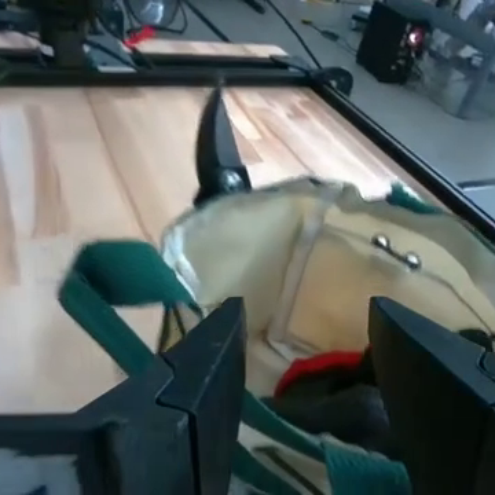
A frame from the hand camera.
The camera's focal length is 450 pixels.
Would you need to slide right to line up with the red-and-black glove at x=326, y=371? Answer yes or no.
yes
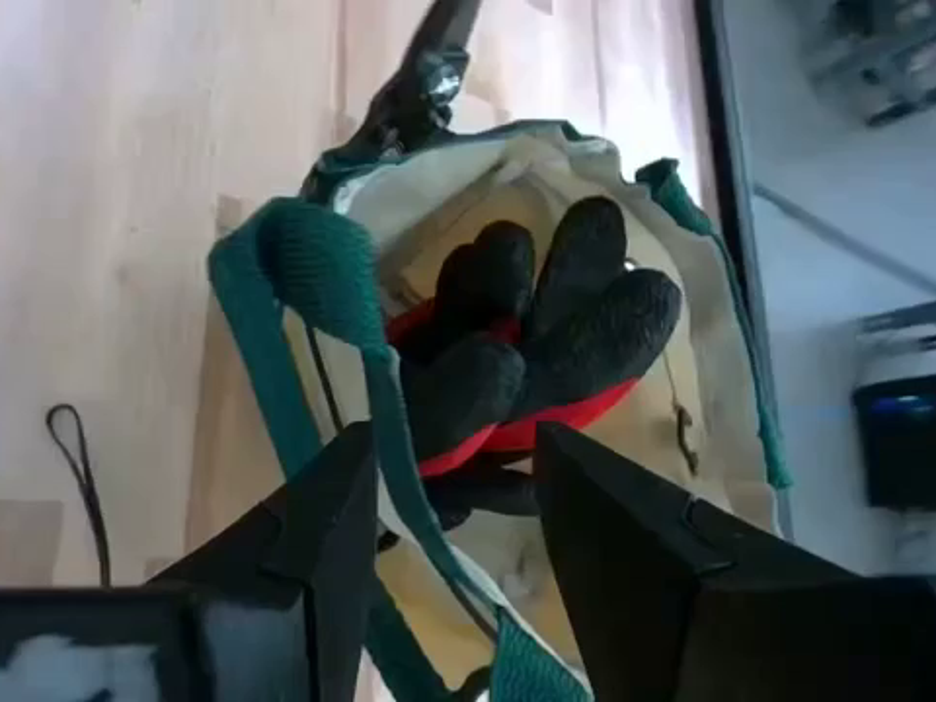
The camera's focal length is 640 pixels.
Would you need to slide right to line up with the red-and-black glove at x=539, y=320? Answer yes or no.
yes
